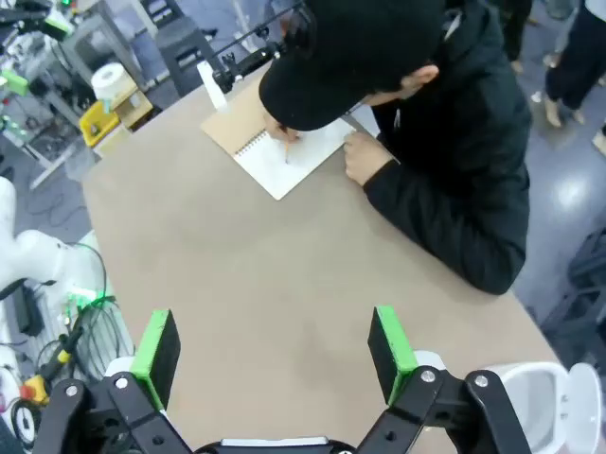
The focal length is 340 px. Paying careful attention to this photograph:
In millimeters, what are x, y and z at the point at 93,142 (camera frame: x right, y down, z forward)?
(-1202, -533, 1672)

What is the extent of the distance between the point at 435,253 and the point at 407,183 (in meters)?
0.12

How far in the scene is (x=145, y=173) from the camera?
0.70m

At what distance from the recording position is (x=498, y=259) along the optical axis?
1.474 ft

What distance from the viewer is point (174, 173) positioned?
0.69 m

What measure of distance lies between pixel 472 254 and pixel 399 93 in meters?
0.26

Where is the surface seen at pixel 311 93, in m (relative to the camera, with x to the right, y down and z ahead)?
(0.010, -0.176, 0.402)

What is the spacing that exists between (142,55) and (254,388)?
261.2 centimetres

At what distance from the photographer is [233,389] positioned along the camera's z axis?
515 millimetres

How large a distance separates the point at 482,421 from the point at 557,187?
6.120ft

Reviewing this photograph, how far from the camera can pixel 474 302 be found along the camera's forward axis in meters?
0.50

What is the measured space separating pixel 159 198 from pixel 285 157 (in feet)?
0.91

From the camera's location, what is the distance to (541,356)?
1.458ft

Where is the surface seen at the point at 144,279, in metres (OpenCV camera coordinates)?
(-0.306, 0.085, 0.614)

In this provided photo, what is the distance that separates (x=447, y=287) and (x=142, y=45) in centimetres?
280.2

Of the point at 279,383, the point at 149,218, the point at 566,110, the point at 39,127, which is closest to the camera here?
the point at 279,383

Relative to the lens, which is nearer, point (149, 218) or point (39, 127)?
point (149, 218)

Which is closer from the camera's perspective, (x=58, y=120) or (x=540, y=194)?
(x=540, y=194)

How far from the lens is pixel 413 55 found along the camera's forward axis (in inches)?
13.19

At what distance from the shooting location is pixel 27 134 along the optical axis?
1.98m

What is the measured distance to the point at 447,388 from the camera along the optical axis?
0.296 feet

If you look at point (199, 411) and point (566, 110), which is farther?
point (566, 110)

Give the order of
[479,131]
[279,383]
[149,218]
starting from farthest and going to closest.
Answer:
1. [149,218]
2. [279,383]
3. [479,131]
